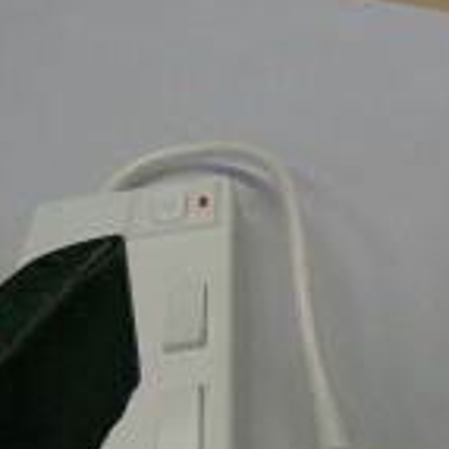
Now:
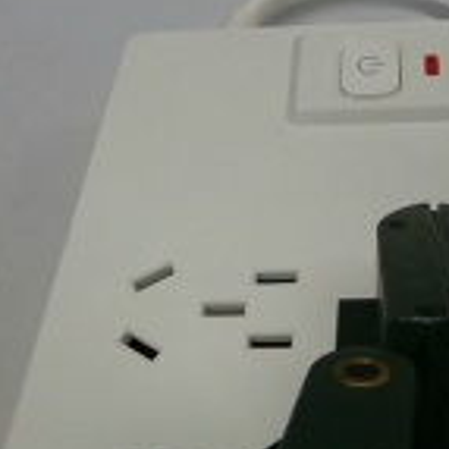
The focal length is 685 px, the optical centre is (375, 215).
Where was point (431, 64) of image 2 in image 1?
[203, 201]
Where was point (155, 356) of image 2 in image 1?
hidden
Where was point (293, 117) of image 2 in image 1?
[127, 237]
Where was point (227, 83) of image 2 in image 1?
[92, 223]
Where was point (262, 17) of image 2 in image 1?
[120, 186]
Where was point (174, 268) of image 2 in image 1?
hidden
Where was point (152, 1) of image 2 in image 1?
[54, 184]
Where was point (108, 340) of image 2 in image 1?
hidden
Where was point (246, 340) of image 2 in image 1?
hidden
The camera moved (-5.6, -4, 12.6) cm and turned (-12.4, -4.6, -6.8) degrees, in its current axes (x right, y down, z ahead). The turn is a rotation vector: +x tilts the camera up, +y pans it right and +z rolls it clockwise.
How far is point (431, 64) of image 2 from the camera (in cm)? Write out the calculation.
Same point in image 1: (203, 201)
Lens distortion: small
With the camera's turn undone = (203, 201) rotated by (12.4, 4.6, 6.8) degrees = (268, 34)
Parallax in x = 268 - 431 = -163 px
Pixels from centre = 268 - 375 = -107 px
Depth = (focal length × move right - pixels from centre × move ahead) / parallax = (685 × (-5.6) - (-107) × 12.6) / (-163) = (-3836 - (-1348.2)) / (-163) = -2487.8 / (-163) = 15.3 cm
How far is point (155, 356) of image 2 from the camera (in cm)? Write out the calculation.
Same point in image 1: hidden, so can't triangulate
Depth ≈ 11.9 cm
